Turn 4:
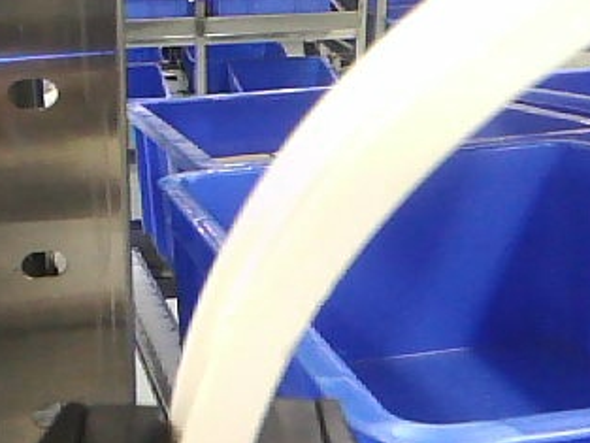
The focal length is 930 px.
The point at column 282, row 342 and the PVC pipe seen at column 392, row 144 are 2 cm apart.
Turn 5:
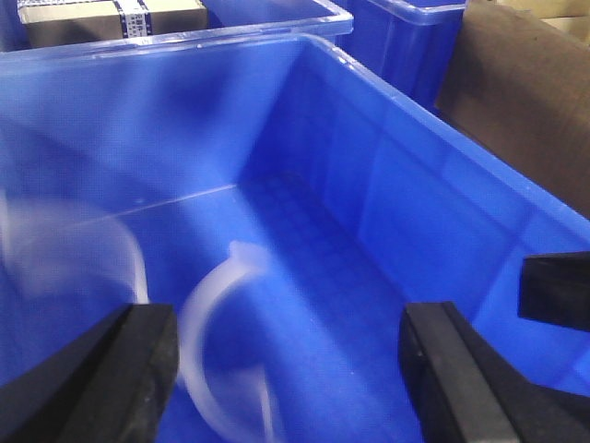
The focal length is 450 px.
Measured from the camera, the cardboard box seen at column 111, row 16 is 52 cm away.
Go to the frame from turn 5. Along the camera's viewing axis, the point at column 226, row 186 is 50 cm out.
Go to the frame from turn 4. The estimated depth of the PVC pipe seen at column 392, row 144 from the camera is 9 cm.
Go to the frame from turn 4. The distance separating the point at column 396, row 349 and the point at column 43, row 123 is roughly 52 cm.
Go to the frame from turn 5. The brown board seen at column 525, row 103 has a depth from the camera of 51 cm.
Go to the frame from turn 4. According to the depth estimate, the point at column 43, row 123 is 24 cm from the camera.
